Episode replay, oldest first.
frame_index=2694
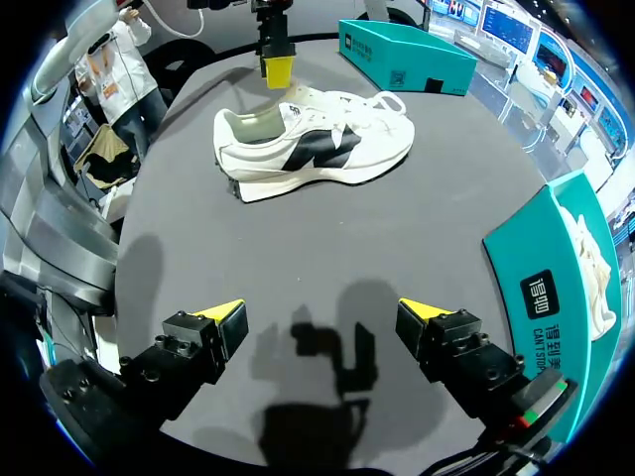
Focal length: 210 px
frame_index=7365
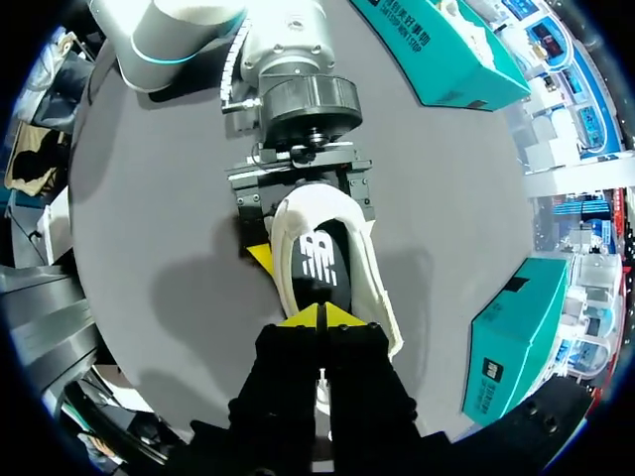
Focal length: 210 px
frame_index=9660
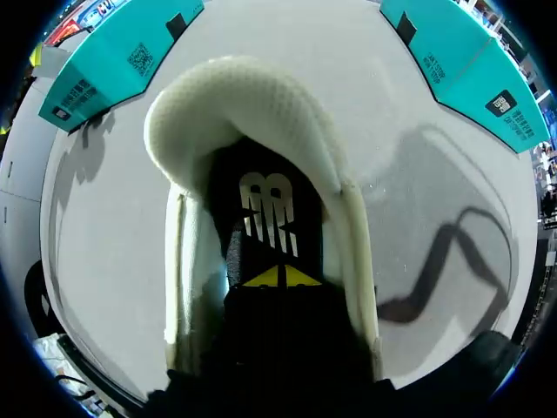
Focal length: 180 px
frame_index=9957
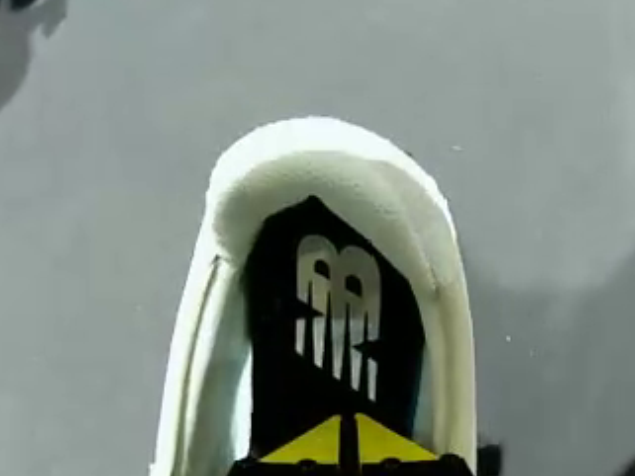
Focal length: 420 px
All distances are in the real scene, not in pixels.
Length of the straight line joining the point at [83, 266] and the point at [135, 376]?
6.3 centimetres

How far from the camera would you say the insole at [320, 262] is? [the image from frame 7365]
19.1 centimetres

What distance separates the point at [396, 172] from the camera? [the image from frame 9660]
14.2 centimetres

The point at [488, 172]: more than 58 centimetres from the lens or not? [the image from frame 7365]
No

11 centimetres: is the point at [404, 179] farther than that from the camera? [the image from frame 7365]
Yes

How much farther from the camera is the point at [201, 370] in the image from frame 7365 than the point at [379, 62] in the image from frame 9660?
3.5 centimetres

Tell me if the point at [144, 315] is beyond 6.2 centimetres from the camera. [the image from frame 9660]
Yes

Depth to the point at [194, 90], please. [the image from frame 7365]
20.0 centimetres

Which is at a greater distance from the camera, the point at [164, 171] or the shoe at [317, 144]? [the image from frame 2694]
The point at [164, 171]

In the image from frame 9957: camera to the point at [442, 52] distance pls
20.0 centimetres

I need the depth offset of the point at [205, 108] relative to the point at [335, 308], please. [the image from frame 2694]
21.2 centimetres

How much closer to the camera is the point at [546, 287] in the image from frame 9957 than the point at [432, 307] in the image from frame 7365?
10.0 centimetres

